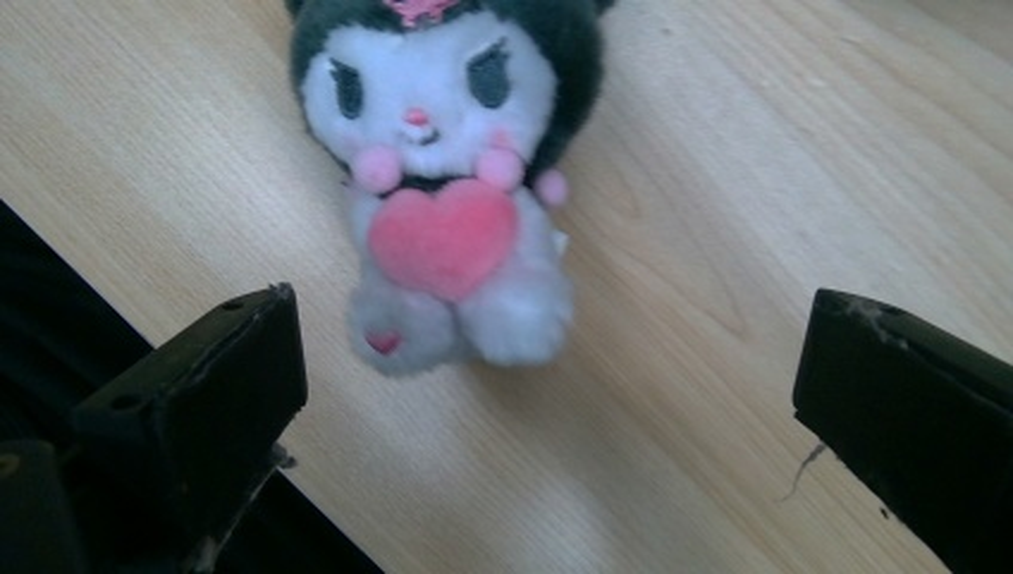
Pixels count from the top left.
- true width of the velvety pink heart: 29 millimeters
- the plush toy depth value: 109 millimeters
